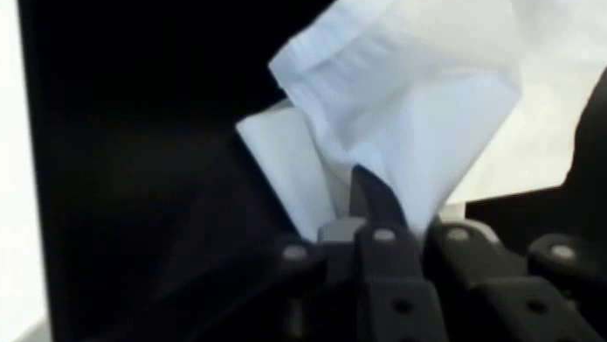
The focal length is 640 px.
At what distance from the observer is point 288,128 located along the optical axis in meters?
0.181

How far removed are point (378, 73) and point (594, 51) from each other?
5.3 cm

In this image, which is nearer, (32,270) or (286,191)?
(286,191)

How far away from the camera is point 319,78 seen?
0.559ft

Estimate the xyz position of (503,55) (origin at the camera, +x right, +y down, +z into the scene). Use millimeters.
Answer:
(48, -28, 157)

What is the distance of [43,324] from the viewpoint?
343 mm

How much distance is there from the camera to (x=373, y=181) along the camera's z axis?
0.515 feet

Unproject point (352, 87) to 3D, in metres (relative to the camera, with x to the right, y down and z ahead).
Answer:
(0.013, -0.022, 0.167)

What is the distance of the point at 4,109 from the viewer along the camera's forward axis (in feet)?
0.865

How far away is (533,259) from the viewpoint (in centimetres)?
12.6

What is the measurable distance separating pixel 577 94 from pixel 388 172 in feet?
0.178

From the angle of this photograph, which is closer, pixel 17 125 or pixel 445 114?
pixel 445 114

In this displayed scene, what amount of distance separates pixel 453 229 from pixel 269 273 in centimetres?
4.1

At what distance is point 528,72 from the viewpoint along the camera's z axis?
0.159 metres

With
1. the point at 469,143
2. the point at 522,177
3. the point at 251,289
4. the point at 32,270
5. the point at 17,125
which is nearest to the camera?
the point at 251,289

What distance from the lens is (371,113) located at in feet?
0.542

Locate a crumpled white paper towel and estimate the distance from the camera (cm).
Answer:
(461, 31), 15.6 cm
